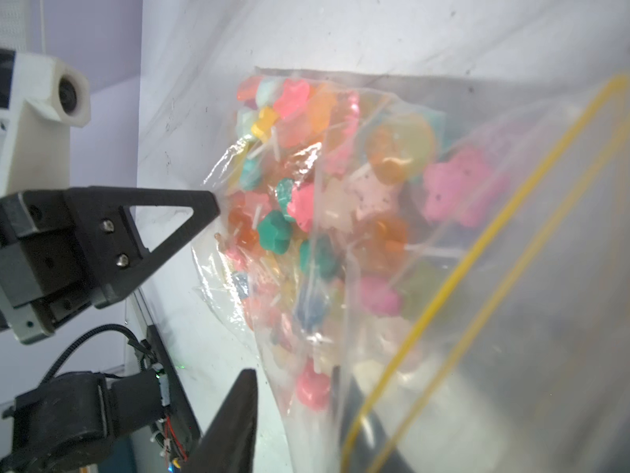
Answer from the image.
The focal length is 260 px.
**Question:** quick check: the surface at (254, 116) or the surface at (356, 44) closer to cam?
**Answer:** the surface at (356, 44)

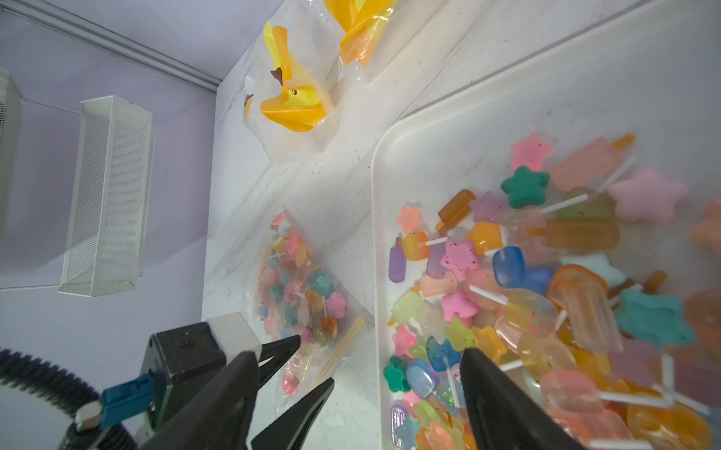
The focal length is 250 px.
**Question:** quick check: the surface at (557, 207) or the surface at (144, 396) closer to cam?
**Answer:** the surface at (144, 396)

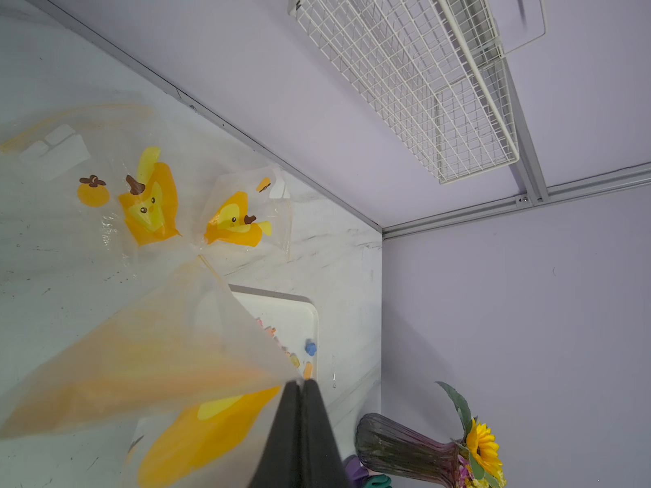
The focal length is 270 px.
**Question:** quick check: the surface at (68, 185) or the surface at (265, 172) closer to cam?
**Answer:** the surface at (68, 185)

